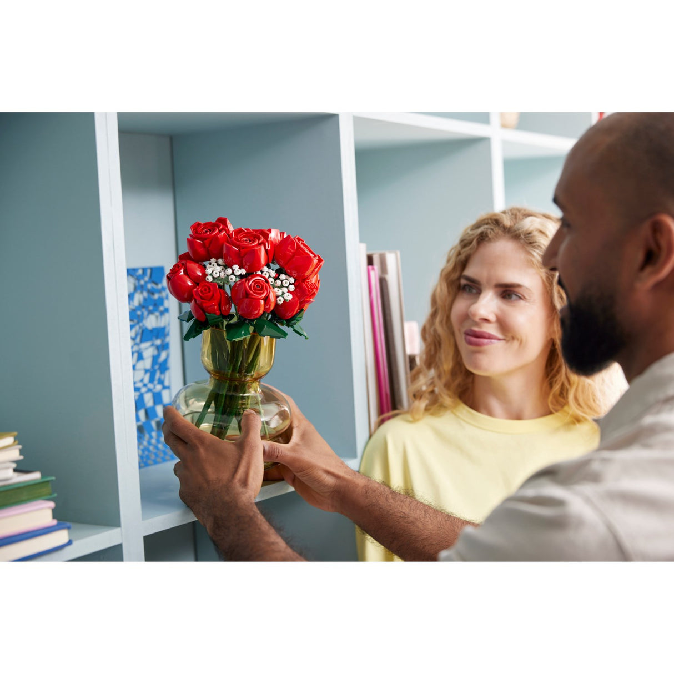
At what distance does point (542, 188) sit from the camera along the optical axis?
240 cm

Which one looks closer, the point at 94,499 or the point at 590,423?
the point at 94,499

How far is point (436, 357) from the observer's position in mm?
1686

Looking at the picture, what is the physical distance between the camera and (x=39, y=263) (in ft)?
3.55

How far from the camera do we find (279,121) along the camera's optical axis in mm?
1416

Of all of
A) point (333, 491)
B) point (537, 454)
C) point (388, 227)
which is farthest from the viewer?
point (388, 227)

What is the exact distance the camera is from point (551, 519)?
2.31 feet

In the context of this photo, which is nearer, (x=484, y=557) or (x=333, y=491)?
(x=484, y=557)

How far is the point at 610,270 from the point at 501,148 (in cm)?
116

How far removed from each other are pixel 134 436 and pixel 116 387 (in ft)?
0.26

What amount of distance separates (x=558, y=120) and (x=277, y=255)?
1554mm

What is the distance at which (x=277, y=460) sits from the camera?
3.92ft

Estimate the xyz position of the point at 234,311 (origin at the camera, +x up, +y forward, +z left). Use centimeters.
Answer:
(4, 129, 18)

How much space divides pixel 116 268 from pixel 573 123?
1722mm

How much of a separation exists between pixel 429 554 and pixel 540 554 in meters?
0.54

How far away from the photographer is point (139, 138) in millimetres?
1537

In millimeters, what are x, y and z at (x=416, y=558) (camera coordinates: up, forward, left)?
(-363, 1240, -130)

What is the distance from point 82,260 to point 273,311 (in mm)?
276

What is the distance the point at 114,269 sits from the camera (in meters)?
1.02

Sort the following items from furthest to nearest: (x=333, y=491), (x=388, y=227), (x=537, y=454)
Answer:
(x=388, y=227) → (x=537, y=454) → (x=333, y=491)

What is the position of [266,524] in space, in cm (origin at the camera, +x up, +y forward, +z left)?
(-25, 102, 9)

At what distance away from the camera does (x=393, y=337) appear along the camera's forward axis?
65.5 inches

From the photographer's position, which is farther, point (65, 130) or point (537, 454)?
point (537, 454)
